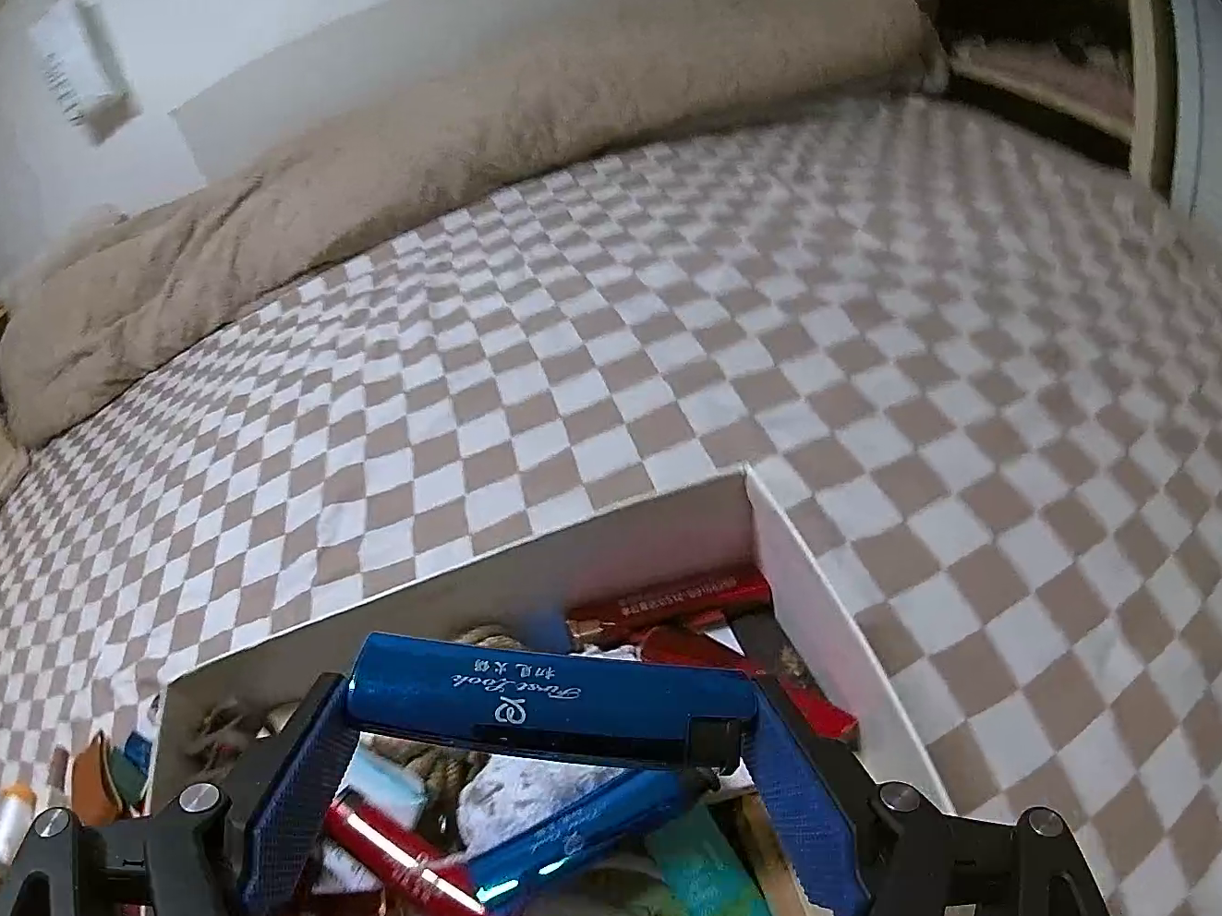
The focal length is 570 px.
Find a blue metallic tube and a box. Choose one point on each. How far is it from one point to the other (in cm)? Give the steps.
Blue metallic tube: at (500, 701), depth ≈ 10.2 cm
Box: at (720, 522), depth ≈ 20.2 cm
Difference across the image ≈ 8.0 cm
Depth difference = 20.2 - 10.2 = 10.0 cm
Total distance = sqrt(difference across the image^2 + depth difference^2) = sqrt(8.0^2 + 10.0^2) = 12.8 cm
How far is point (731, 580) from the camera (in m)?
0.215
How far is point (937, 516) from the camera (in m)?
0.259
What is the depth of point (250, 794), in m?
0.070
